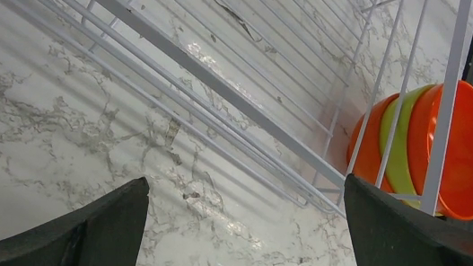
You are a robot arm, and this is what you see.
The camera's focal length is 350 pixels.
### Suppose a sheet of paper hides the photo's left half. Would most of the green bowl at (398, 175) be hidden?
No.

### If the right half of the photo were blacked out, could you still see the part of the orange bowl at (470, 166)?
No.

